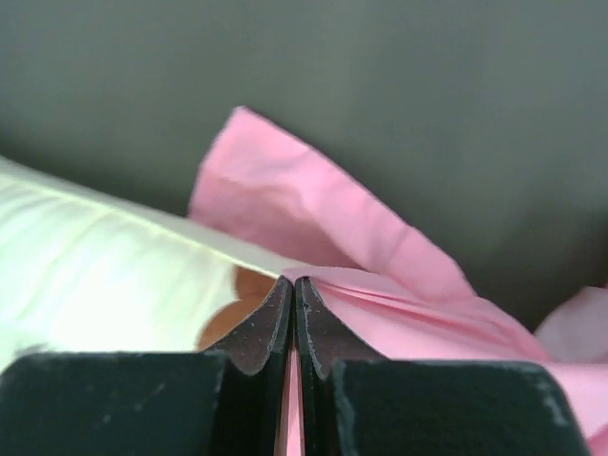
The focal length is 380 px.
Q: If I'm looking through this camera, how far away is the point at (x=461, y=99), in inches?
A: 10.4in
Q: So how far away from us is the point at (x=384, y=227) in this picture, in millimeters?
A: 244mm
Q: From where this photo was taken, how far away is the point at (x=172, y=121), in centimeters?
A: 27.5cm
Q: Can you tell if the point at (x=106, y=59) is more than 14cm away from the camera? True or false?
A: true
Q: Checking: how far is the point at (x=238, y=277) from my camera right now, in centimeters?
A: 23.4cm
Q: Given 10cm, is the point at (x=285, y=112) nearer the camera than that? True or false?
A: false
